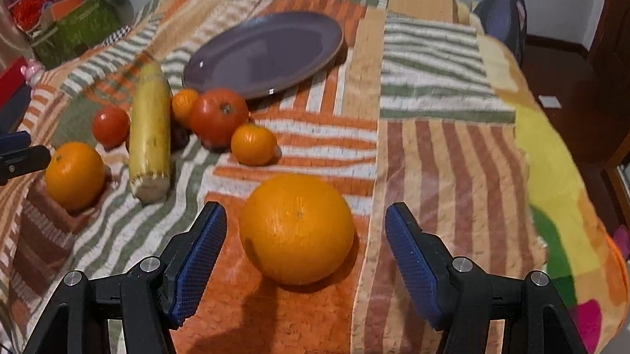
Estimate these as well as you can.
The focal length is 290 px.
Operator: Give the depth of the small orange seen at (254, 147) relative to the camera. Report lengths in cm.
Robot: 20.1 cm
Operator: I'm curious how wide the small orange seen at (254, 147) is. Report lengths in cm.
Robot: 3.5 cm
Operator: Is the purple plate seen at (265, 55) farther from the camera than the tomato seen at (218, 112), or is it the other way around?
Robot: The purple plate
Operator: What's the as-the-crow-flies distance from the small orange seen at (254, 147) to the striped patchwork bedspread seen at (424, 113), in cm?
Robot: 14.5 cm
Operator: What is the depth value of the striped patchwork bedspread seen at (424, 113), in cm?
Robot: 23.3 cm
